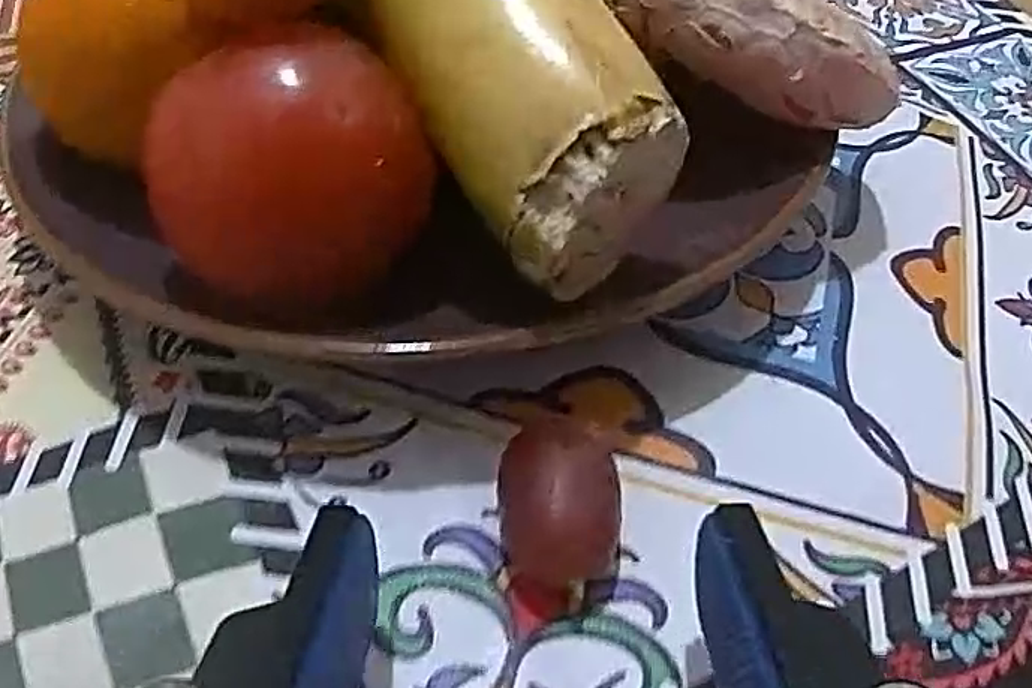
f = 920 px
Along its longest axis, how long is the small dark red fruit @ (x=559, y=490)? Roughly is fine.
about 3 centimeters
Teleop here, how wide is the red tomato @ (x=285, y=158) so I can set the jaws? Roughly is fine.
about 4 centimeters
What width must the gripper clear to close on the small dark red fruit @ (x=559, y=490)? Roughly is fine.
about 2 centimeters
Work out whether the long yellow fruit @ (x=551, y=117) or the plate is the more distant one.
the plate
